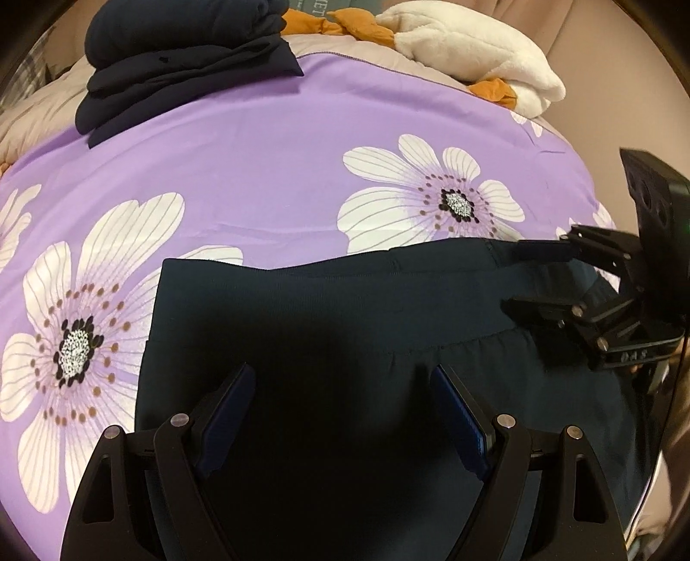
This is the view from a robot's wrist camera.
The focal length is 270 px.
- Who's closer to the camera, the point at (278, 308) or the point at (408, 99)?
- The point at (278, 308)
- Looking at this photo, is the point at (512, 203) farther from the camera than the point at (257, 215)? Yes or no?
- Yes
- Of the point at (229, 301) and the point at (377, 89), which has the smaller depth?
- The point at (229, 301)
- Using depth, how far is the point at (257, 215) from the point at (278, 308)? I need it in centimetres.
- About 8.2 cm
